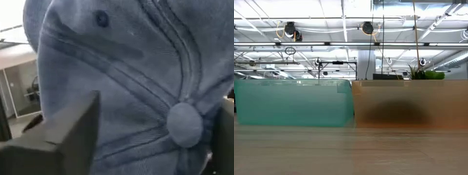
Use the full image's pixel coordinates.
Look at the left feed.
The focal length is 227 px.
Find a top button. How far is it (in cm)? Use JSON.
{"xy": [185, 123], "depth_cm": 8.9}
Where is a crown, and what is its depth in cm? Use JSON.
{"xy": [145, 38], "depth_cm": 9.8}
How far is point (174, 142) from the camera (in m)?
0.092
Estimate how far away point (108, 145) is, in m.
0.101
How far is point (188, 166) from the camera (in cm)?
9.2
